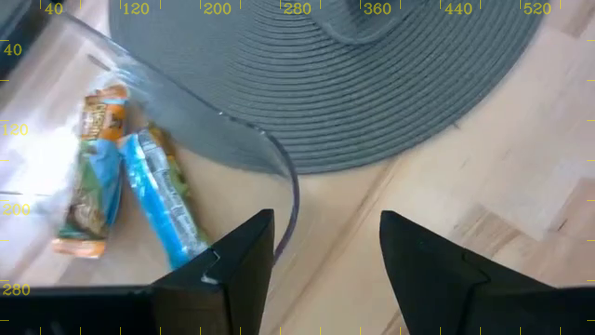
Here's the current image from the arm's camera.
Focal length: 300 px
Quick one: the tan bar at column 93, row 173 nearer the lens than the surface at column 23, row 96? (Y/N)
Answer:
Y
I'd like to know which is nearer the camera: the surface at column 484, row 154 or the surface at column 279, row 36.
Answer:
surface at column 484, row 154
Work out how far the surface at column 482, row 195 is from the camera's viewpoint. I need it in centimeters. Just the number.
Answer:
19.2
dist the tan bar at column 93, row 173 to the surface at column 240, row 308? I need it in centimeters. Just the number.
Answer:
21.2
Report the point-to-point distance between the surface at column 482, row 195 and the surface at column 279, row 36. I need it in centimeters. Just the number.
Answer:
18.8
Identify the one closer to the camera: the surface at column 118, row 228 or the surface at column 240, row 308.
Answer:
surface at column 240, row 308
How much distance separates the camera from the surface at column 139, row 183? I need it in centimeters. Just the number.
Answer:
21.2
